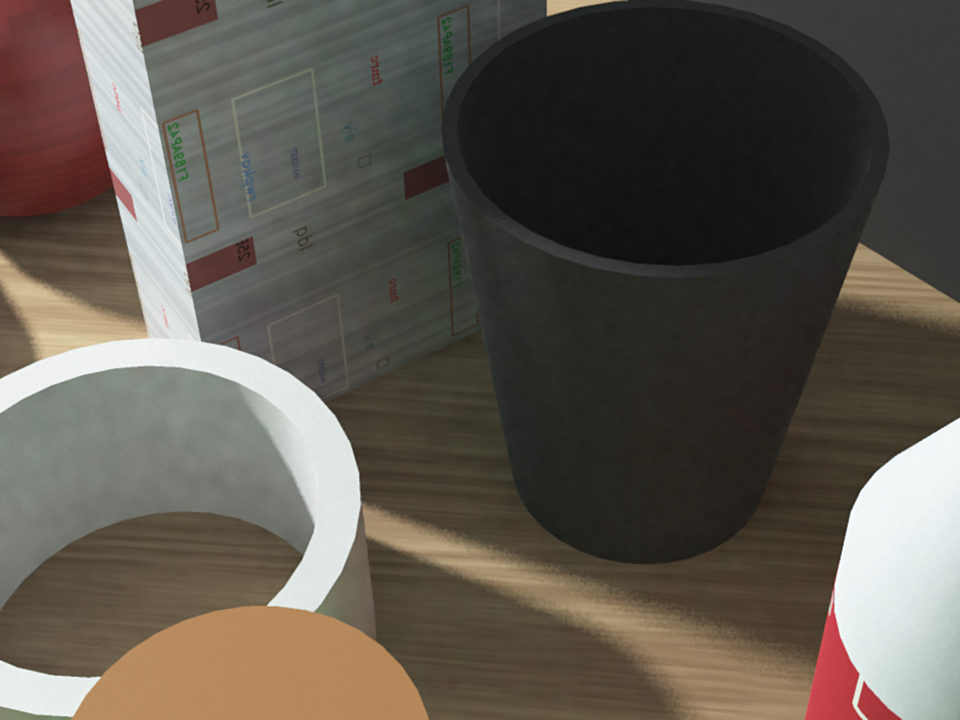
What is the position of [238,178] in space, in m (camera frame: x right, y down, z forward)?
(-0.050, -0.037, 0.342)

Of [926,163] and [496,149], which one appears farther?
[926,163]

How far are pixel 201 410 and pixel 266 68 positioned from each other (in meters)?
0.074

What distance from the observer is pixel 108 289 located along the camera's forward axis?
43.1 centimetres

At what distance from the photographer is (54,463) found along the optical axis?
35.6 centimetres

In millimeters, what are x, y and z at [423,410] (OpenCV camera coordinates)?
(-14, 12, 400)

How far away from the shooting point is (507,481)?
0.384 metres

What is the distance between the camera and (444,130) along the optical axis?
31.6 cm

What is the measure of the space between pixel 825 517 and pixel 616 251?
0.076 meters

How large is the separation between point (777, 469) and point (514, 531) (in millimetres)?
63

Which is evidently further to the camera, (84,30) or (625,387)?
(84,30)

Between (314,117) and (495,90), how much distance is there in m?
0.038

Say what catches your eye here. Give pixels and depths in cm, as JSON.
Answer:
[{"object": "cup", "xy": [656, 175], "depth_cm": 36.8}]

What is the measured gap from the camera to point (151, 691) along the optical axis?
13.6cm

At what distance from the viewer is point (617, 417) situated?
323mm

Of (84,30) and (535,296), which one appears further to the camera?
(84,30)

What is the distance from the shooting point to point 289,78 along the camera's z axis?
333 mm

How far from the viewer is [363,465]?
38.8cm
